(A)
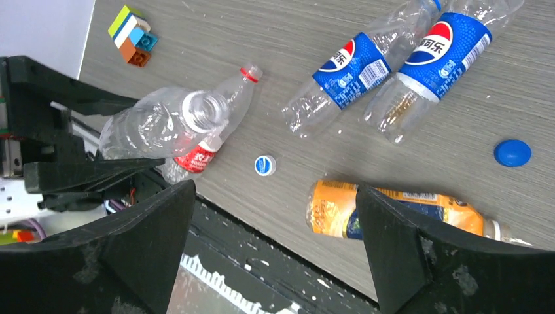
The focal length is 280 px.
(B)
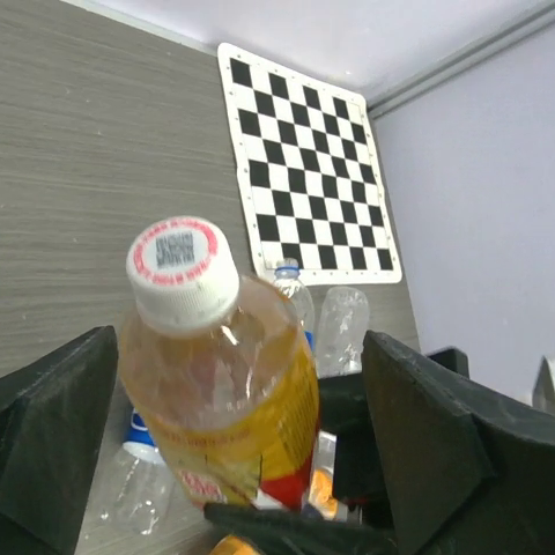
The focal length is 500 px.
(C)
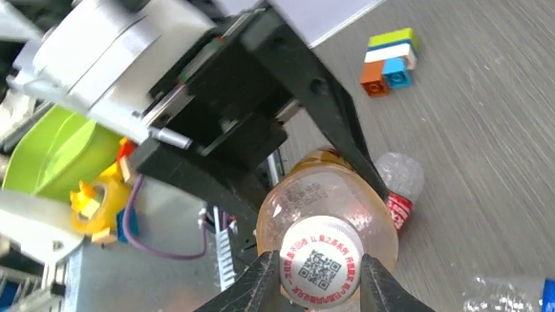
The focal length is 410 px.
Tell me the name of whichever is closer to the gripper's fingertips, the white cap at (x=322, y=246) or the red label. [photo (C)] white cap
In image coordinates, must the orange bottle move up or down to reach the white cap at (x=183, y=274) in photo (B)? up
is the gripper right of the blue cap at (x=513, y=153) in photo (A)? no
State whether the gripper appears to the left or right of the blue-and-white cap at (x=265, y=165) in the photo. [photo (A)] right
